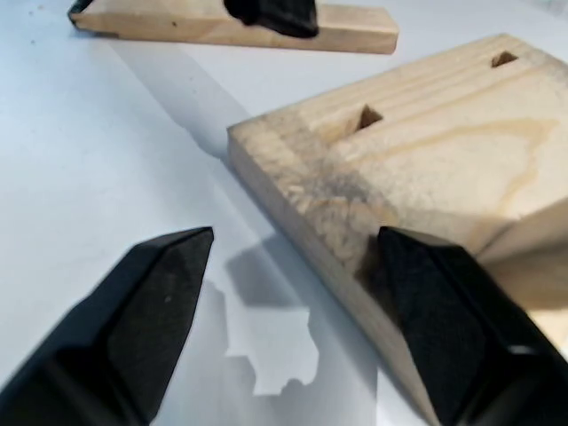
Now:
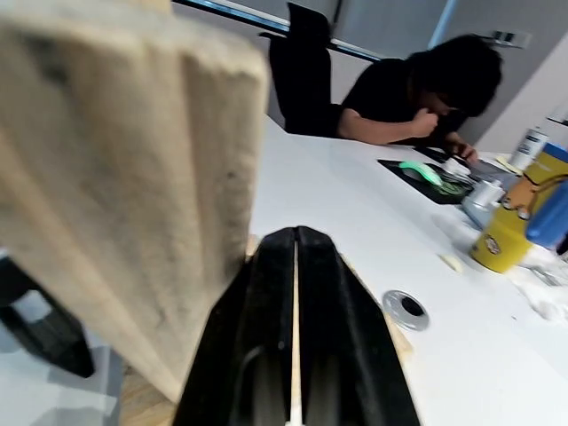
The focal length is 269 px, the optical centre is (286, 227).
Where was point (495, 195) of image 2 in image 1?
out of view
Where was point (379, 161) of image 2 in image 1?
out of view
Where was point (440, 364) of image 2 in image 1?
out of view
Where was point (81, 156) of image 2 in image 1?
moved
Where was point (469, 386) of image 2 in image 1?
out of view
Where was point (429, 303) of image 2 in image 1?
out of view
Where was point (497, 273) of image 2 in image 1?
out of view
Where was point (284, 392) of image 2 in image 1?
on the gripper
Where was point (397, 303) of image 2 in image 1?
out of view
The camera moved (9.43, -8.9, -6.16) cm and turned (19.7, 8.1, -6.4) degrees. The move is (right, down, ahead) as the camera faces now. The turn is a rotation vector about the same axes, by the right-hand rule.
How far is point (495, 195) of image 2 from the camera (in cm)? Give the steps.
Same point in image 1: out of view, so can't triangulate
Depth by eye ~ 59.8 cm
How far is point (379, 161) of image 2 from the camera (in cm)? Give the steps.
Same point in image 1: out of view, so can't triangulate
Depth by eye ~ 79.5 cm
